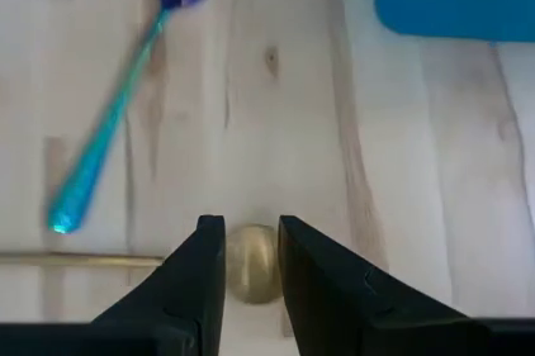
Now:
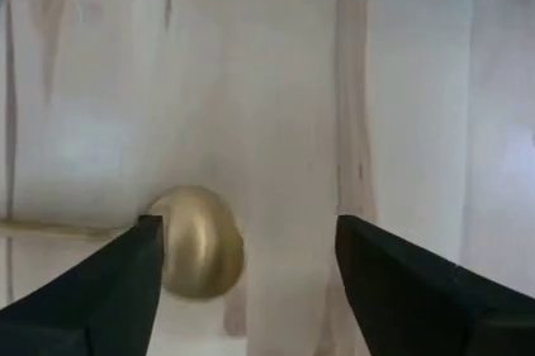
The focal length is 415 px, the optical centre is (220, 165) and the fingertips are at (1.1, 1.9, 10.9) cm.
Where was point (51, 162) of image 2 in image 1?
[156, 218]
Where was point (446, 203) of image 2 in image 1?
[432, 229]
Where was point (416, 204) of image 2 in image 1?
[409, 231]
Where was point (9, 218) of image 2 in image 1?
[130, 255]
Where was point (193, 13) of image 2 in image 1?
[243, 116]
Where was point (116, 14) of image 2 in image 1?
[194, 122]
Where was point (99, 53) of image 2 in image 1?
[185, 148]
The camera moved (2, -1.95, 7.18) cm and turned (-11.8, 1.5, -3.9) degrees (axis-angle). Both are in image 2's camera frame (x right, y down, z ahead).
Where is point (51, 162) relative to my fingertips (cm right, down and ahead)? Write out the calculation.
In image 1: (156, 218)
Lens distortion: small
Corrected for the turn = (156, 218) rotated by (11.8, -1.5, 3.9) degrees = (145, 127)
Disparity in x = 145 − 51 = 94 px
Pixels from centre = 145 − 220 = -75 px
Depth = (focal length × move right − pixels from centre × move ahead) ÷ disparity = (415 × 2 − (-75) × 7.18) ÷ 94 = (830 − (-538.5)) ÷ 94 = 1368.5 ÷ 94 = 14.6 cm
Right of the camera = (x − centre x) × depth ÷ focal length = (51 − 220) × 14.6 ÷ 415 = -5.9 cm
Down from the camera = (y − centre y) × depth ÷ focal length = (162 − 165) × 14.6 ÷ 415 = -0.1 cm
From the fingertips = (right, down, depth) − fingertips = (-5.9, -0.1, 14.6) − (1.1, 1.9, 10.9) = (-7.0, -2.0, 3.7) cm
Is that point where the fingertips would close? no
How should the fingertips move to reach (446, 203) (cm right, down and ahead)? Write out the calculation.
In image 1: (432, 229)
Lens distortion: small
Corrected for the turn = (432, 229) rotated by (11.8, -1.5, 3.9) degrees = (414, 156)
Disparity in y = 156 − 203 = -47 px
Pixels from centre = 156 − 165 = -9 px
Depth = (focal length × move down − pixels from centre × move ahead) ÷ disparity = (415 × (-1.95) − (-9) × 7.18) ÷ (-47) = (-809.25 − (-64.62)) ÷ (-47) = -744.63 ÷ (-47) = 15.8 cm
Right of the camera = (x − centre x) × depth ÷ focal length = (446 − 220) × 15.8 ÷ 415 = 8.6 cm
Down from the camera = (y − centre y) × depth ÷ focal length = (203 − 165) × 15.8 ÷ 415 = 1.4 cm
From the fingertips = (right, down, depth) − fingertips = (8.6, 1.4, 15.8) − (1.1, 1.9, 10.9) = (7.5, -0.5, 4.9) cm
Is that point where the fingertips would close? no
